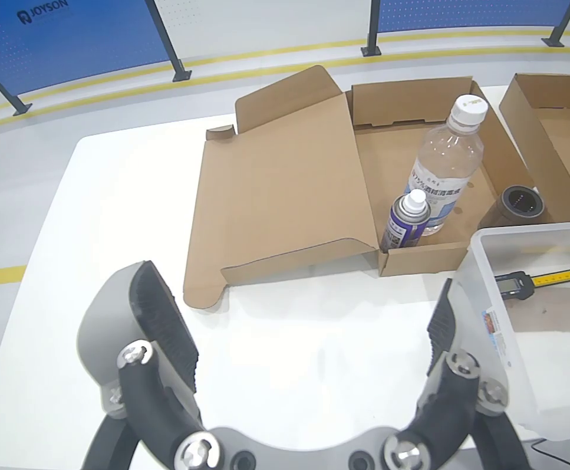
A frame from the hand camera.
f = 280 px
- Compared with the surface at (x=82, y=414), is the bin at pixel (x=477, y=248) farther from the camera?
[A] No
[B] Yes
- A
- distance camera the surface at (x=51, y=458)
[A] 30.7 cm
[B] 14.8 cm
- A
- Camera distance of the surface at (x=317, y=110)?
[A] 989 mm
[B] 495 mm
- B
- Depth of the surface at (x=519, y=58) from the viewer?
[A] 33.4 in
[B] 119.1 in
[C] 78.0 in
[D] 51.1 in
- C
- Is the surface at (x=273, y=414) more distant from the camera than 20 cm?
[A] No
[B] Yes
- B
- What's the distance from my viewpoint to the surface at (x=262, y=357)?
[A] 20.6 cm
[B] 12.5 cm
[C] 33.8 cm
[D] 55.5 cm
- C
